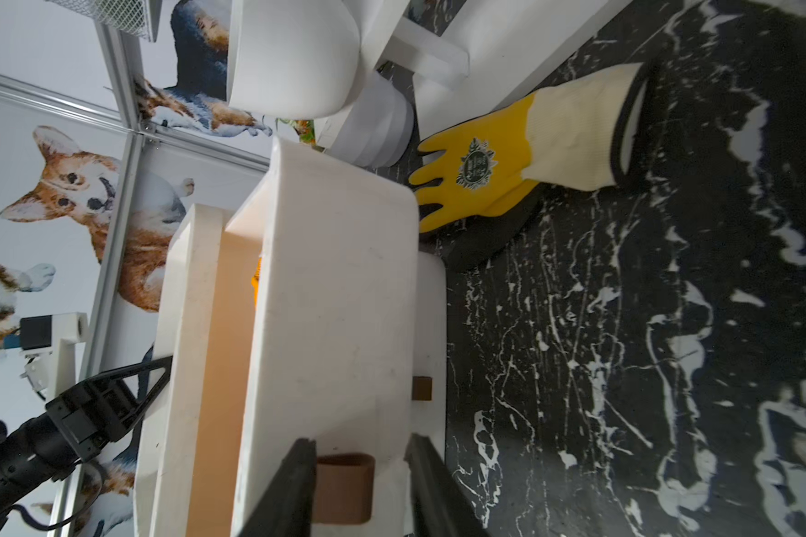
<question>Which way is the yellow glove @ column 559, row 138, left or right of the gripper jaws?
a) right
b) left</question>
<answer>a</answer>
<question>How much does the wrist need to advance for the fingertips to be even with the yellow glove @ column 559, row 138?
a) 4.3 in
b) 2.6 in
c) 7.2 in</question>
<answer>c</answer>
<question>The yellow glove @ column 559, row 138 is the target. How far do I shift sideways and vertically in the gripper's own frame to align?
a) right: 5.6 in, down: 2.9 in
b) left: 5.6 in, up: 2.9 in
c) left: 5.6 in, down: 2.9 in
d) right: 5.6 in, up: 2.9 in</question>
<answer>d</answer>
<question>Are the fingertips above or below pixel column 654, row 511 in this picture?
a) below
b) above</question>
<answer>b</answer>
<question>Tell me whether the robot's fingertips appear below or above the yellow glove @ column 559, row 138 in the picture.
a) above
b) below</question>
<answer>b</answer>
